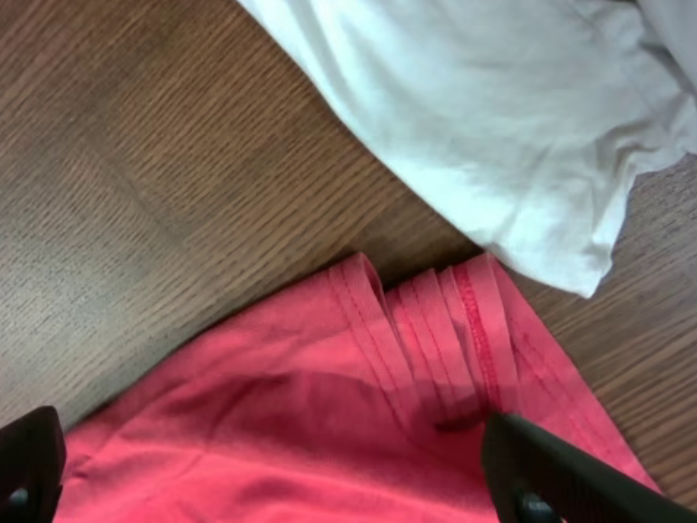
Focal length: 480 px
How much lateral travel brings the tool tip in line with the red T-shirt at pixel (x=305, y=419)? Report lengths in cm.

Right: 0.9 cm.

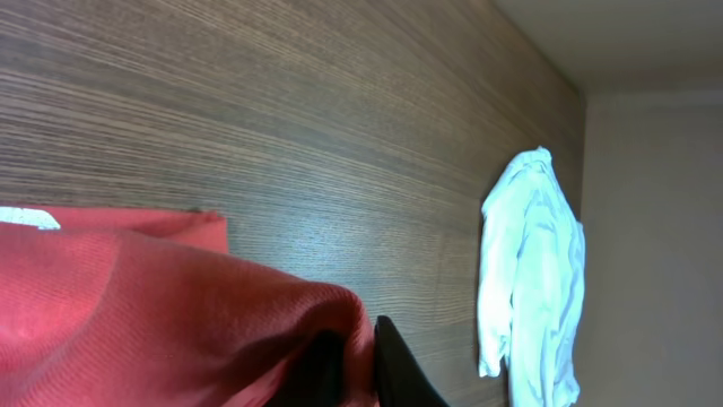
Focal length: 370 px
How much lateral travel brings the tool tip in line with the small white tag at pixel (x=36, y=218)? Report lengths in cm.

Left: 14.6 cm.

